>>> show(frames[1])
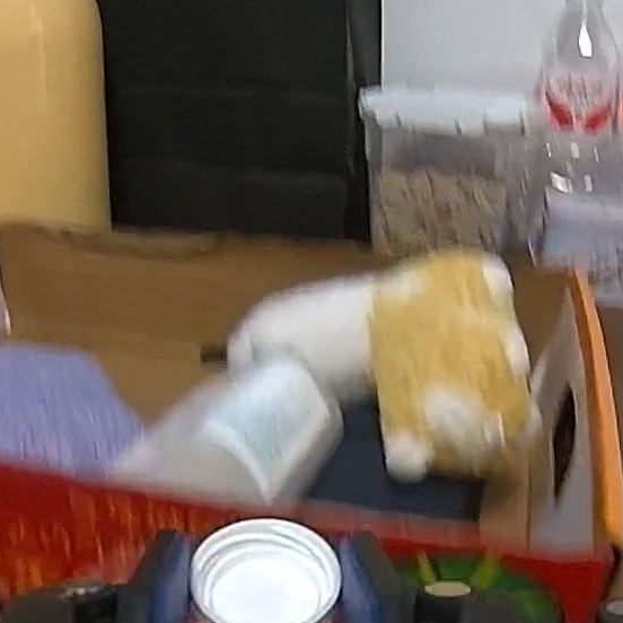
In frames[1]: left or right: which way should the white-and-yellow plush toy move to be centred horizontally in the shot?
left
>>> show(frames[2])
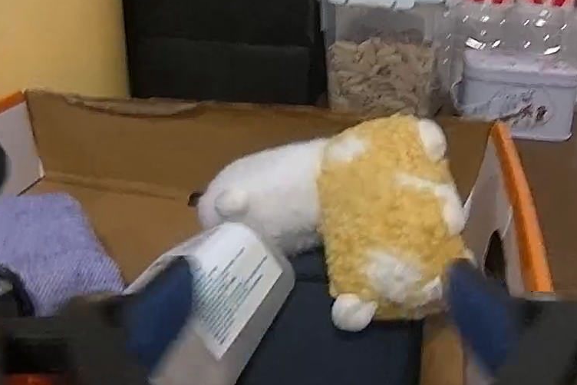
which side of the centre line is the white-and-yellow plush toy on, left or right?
right
